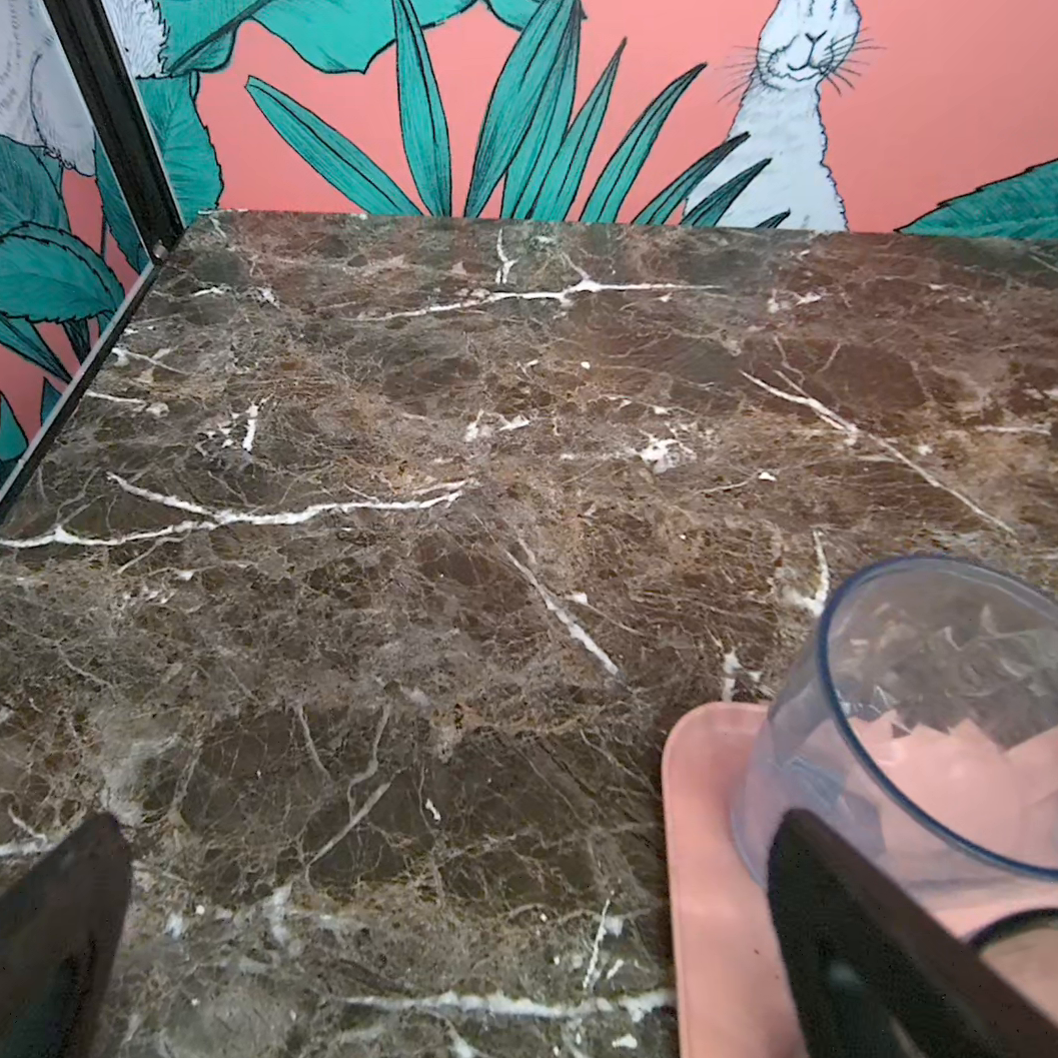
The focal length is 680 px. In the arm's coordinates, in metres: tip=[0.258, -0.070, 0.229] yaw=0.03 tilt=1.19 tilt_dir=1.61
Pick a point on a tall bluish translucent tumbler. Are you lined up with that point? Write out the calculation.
Tall bluish translucent tumbler: pixel (1025, 764)
Going straight down, the gripper lands at: (448, 1013)
Error right in the image ~ 0.177 m
Error up in the image ~ 0.046 m
Image right, in the arm's axes = (cos(yaw), sin(yaw)) = (cos(0.03), sin(0.03)) = (1.000, 0.030)
Image up, in the arm's axes = (-sin(yaw), cos(yaw)) = (-0.030, 1.000)
Move = error right * image right + error up * image up = 0.177 * (1.000, 0.030) + 0.046 * (-0.030, 1.000) = (0.176, 0.051) m
Goal = tip + move = (0.258, -0.070) + (0.176, 0.051) = (0.434, -0.019) m
Length of the move = sqrt(0.176**2 + 0.051**2) = 0.183 m
Lined up (within 0.02 m)? 0.183 >= 0.02, so no
